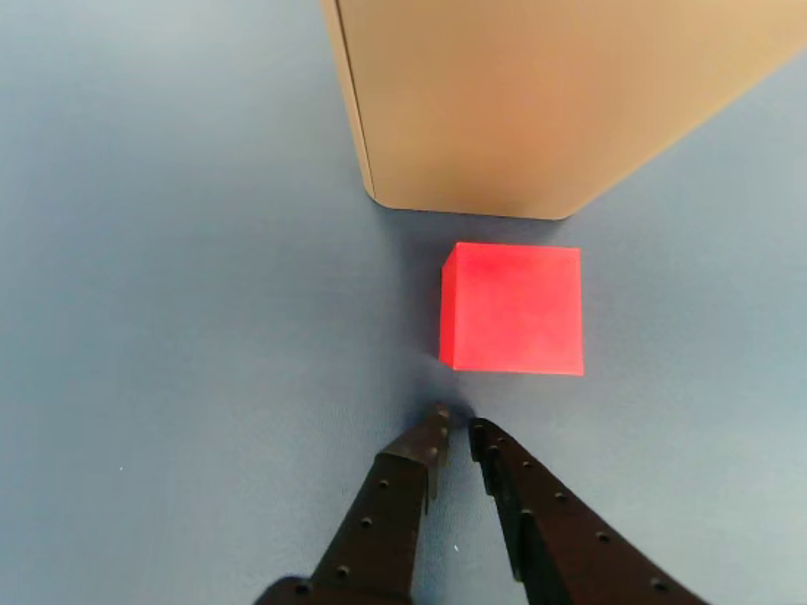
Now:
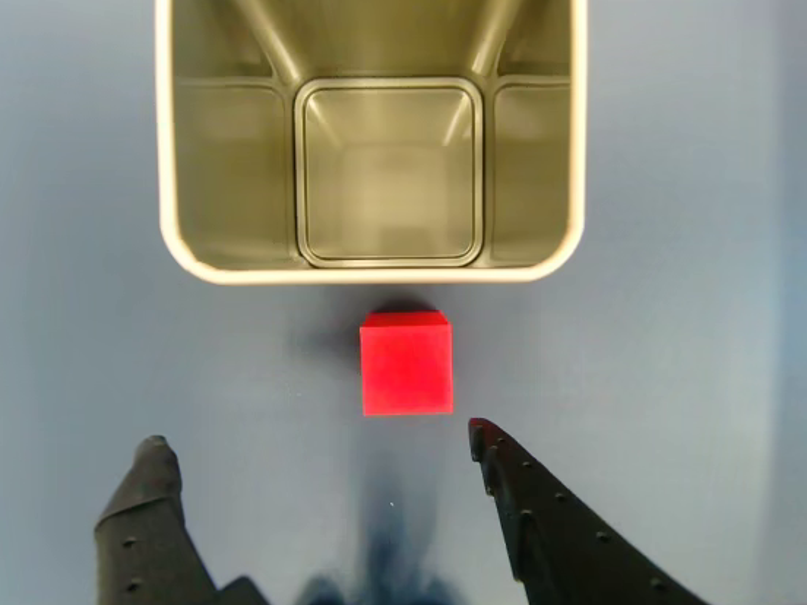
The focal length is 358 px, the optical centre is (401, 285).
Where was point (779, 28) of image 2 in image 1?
out of view
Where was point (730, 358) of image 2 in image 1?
out of view
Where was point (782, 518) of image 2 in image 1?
out of view
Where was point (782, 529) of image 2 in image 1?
out of view
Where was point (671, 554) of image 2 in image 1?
out of view
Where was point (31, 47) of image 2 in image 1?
out of view
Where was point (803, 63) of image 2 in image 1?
out of view
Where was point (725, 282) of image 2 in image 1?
out of view
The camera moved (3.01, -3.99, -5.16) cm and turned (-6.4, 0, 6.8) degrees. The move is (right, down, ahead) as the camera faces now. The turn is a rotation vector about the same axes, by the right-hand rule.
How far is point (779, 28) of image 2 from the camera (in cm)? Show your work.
In image 1: out of view, so can't triangulate
Depth by eye ≈ 16.3 cm
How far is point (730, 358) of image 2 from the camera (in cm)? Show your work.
In image 1: out of view, so can't triangulate
Depth by eye ≈ 17.8 cm
